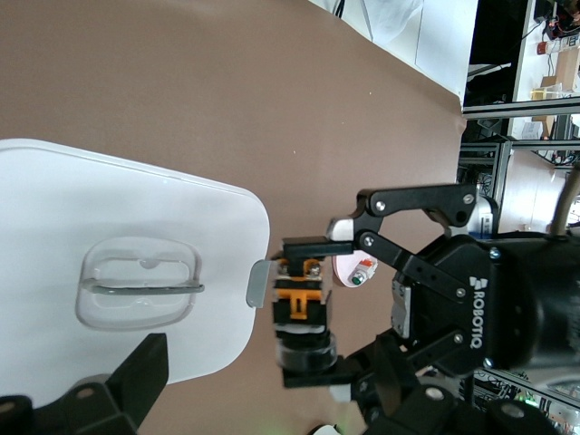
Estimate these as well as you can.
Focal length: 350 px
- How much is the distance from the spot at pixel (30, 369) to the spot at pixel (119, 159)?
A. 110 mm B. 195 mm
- B
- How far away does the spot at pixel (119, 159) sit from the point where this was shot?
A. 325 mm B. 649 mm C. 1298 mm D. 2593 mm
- A
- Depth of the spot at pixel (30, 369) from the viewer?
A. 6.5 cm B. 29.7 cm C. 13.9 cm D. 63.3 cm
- B
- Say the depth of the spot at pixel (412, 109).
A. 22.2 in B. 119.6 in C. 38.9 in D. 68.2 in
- C
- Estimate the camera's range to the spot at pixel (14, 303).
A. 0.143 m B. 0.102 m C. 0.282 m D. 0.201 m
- C
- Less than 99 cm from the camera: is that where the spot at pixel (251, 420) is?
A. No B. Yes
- B
